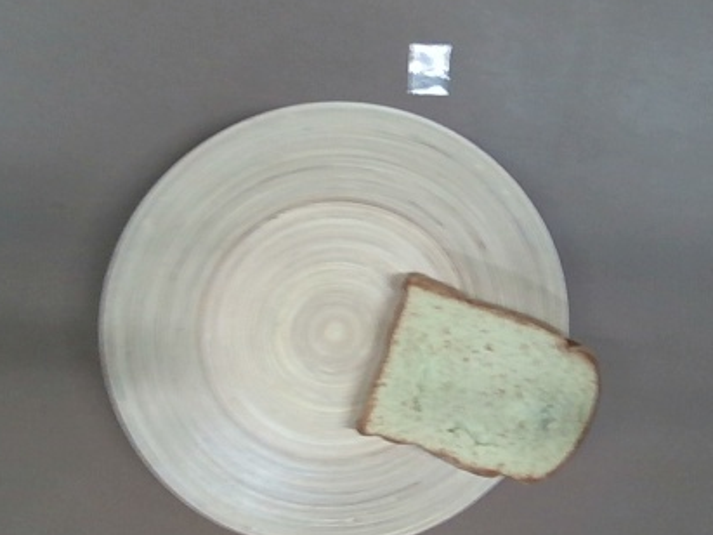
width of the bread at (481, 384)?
14.0 cm
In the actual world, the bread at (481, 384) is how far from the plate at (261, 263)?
16.6 cm
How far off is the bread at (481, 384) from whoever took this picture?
44.4 cm
